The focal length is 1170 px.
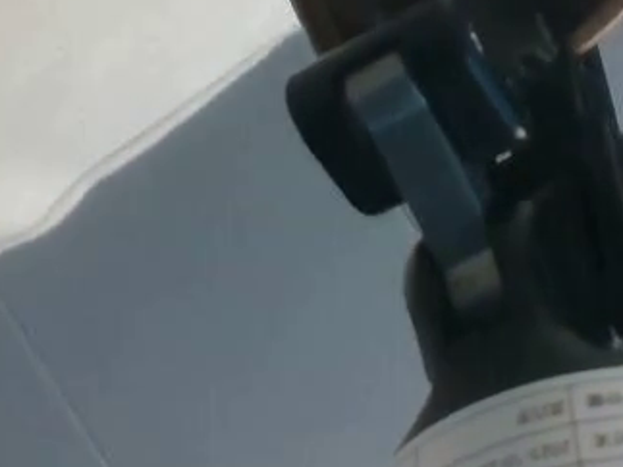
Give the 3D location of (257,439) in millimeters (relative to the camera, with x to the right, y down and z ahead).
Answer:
(-53, 201, 1161)

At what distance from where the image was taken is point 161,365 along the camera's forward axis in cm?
116.4

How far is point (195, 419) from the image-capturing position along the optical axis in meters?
1.166

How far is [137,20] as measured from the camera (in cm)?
46.7

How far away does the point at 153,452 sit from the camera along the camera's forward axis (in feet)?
3.843

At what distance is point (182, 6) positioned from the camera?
0.483m

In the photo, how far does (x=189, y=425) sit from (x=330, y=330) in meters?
0.168

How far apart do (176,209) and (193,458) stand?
9.66 inches

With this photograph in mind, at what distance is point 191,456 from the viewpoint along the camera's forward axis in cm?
116.9

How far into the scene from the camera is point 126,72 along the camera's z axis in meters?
0.511

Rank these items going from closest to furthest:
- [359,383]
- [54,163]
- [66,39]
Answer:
1. [66,39]
2. [54,163]
3. [359,383]

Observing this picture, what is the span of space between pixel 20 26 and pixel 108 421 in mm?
807

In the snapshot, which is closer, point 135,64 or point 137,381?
point 135,64

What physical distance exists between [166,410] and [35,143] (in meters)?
0.679

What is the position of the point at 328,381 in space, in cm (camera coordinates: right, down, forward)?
(1.7, 14.4, 114.9)

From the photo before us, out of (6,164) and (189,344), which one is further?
(189,344)

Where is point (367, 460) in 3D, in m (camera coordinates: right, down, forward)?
(0.055, 0.220, 1.145)

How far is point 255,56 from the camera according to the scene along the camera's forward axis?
0.596 metres

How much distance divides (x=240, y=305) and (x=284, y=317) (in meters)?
0.045

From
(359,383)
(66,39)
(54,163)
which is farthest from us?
(359,383)

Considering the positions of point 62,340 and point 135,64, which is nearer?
point 135,64

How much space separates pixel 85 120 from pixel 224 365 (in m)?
0.649

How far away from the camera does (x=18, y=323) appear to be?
3.836 ft
